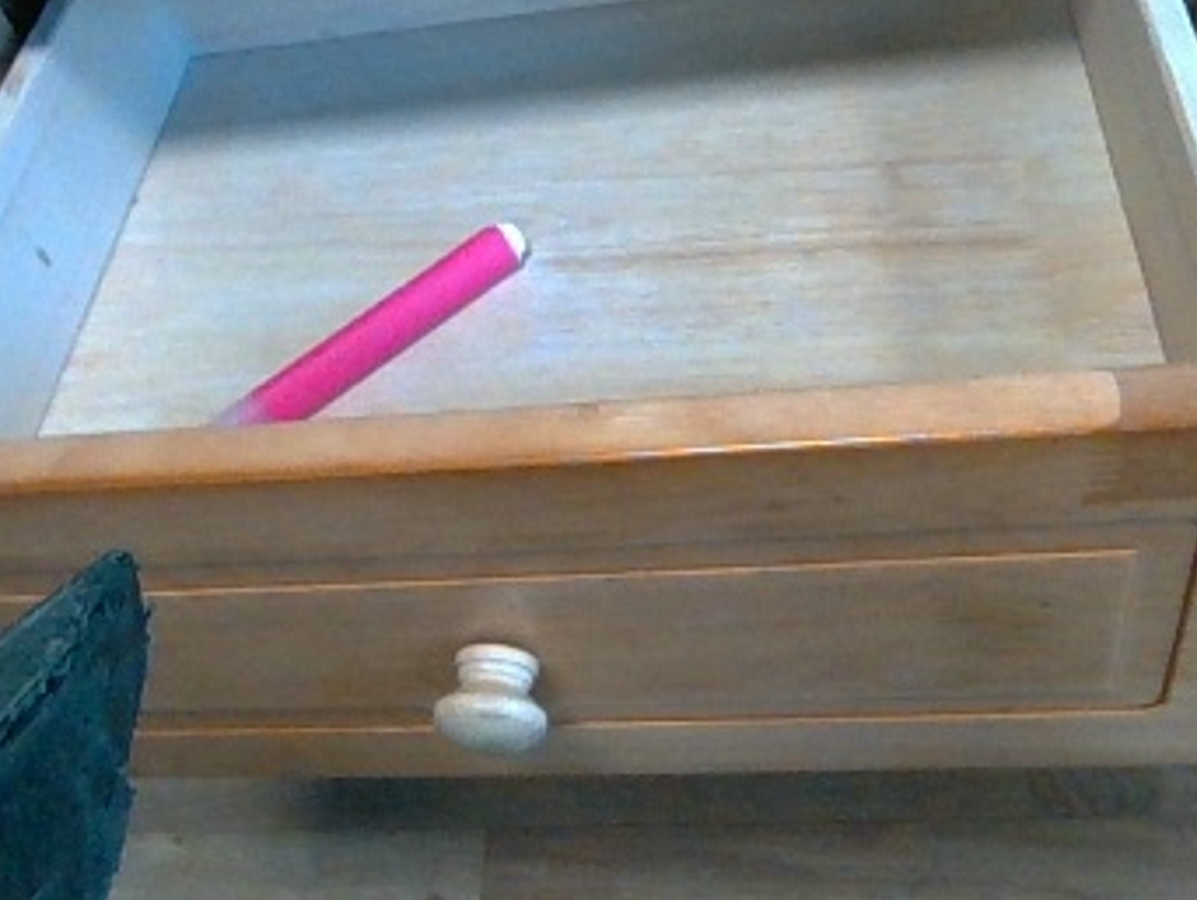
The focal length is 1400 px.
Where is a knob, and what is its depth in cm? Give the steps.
Pixel: (484, 716)
Opposite edges: (491, 646), (491, 754)
Span in pixels = 754 - 646 = 108 px
True span ≈ 2.3 cm
Depth = focal length * true span / span in pixels = 1400 * 2.3 / 108 = 29.8 cm
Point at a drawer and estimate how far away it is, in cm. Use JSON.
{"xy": [897, 425], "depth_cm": 24.5}
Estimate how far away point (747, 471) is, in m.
0.252
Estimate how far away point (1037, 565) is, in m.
0.269
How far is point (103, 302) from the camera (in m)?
0.468
